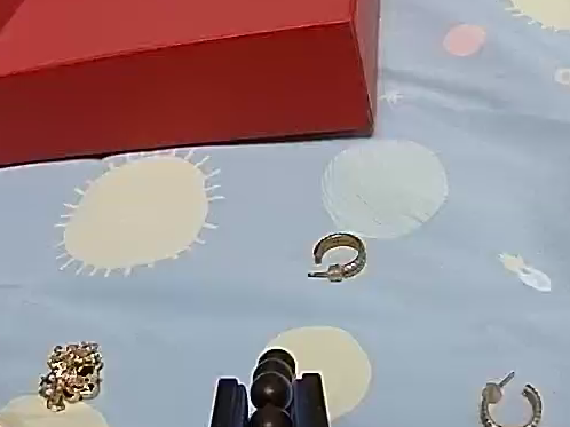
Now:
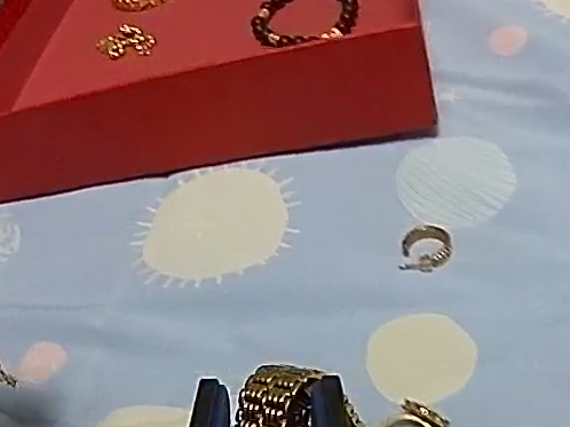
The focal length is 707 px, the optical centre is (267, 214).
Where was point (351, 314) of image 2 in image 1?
[253, 319]
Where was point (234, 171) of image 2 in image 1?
[164, 158]
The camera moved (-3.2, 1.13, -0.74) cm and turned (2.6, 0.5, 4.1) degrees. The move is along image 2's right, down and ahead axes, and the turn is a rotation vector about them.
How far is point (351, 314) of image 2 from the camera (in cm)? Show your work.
Match in image 1: (253, 319)
Lens distortion: small
Without the rotation = (253, 319) rotated by (-2.6, -0.5, -4.1) degrees = (255, 353)
Disparity in x = 255 - 351 = -96 px
Pixels from centre = 255 - 267 = -12 px
Depth = (focal length × move right - pixels from centre × move ahead) / disparity = (707 × (-3.2) - (-12) × (-0.74)) / (-96) = (-2262.4 - 8.88) / (-96) = -2271.28 / (-96) = 23.7 cm
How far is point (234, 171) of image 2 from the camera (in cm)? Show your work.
Match in image 1: (164, 158)
Lens distortion: small
Without the rotation = (164, 158) rotated by (-2.6, -0.5, -4.1) degrees = (155, 198)
Disparity in x = 155 - 234 = -79 px
Pixels from centre = 155 - 267 = -112 px
Depth = (focal length × move right - pixels from centre × move ahead) / disparity = (707 × (-3.2) - (-112) × (-0.74)) / (-79) = (-2262.4 - 82.88) / (-79) = -2345.28 / (-79) = 29.7 cm
